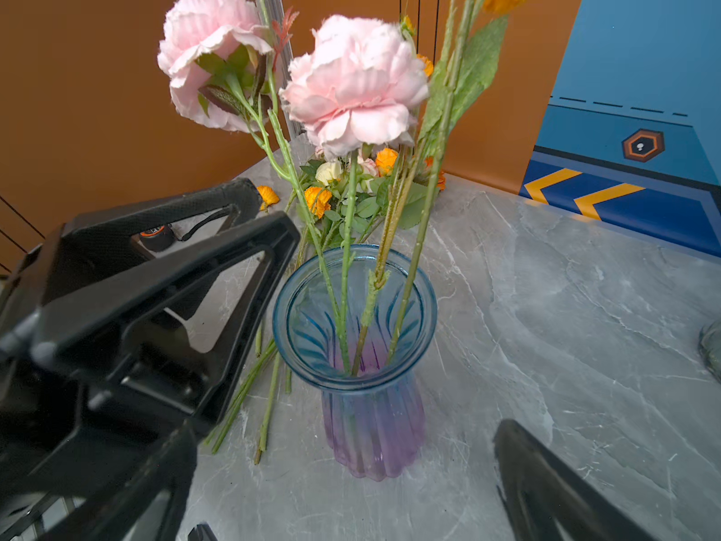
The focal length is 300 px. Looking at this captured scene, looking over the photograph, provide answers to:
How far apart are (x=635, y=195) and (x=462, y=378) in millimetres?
404

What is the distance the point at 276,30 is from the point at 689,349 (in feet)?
1.734

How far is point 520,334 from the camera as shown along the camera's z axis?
16.01 inches

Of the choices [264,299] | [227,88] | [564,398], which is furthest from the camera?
[564,398]

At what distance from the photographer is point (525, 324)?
0.416 meters

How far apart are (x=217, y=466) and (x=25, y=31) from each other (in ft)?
2.137

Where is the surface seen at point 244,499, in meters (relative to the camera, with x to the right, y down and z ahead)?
(-0.123, 0.223, 0.317)

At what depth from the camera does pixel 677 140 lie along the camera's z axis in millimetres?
431

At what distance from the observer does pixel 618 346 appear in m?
0.388

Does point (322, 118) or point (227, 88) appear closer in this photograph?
point (322, 118)

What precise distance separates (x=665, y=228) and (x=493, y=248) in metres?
0.264

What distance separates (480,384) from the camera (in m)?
0.371

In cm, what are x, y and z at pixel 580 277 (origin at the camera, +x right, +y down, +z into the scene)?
(31.3, 0.9, 45.4)

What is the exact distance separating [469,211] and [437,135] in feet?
1.406

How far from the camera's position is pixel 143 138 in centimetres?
59.4

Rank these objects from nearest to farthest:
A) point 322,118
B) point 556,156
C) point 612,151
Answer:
point 322,118 < point 612,151 < point 556,156

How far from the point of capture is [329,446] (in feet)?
1.080

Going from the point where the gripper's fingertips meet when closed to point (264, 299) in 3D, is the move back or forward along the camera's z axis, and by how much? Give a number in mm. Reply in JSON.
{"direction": "forward", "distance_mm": 26}

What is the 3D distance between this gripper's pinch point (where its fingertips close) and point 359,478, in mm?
274

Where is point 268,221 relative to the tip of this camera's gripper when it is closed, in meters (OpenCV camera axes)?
(-0.029, -0.065, 0.016)

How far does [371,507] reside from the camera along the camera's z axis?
1.005ft

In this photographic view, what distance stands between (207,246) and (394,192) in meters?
0.123

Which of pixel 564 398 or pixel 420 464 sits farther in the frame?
pixel 564 398

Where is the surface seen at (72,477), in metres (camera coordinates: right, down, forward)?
(-0.085, 0.057, 0.087)

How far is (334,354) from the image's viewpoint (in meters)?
0.238

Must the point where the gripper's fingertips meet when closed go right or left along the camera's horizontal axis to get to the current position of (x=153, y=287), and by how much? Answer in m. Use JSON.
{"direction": "left", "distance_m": 0.057}
